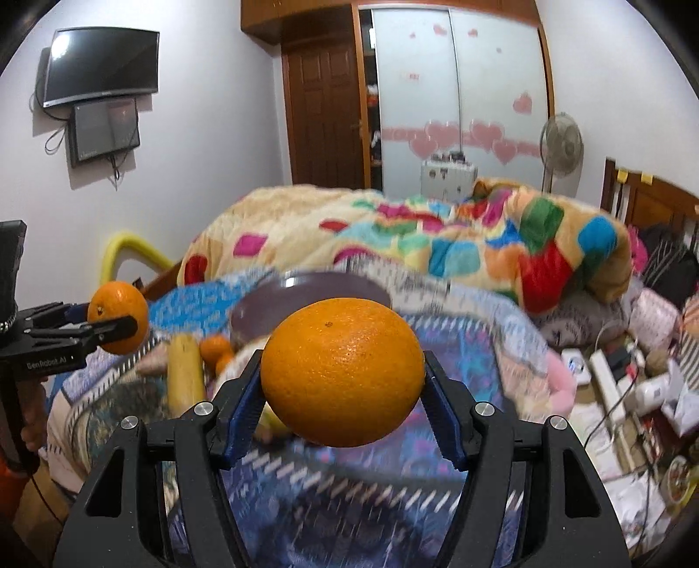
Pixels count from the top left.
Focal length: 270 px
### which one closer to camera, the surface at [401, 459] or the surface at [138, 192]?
The surface at [401, 459]

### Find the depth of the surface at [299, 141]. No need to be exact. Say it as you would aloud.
Two thousand five hundred twenty-eight millimetres

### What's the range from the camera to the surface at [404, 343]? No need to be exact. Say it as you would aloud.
Ninety-four millimetres

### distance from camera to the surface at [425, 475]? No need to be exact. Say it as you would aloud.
One hundred fifty millimetres

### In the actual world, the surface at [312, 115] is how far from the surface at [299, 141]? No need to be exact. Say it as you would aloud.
Three hundred twenty-seven millimetres

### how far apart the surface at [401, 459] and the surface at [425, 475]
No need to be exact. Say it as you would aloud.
Twenty-two millimetres

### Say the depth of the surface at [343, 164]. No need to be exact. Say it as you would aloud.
Two thousand five hundred forty-five millimetres

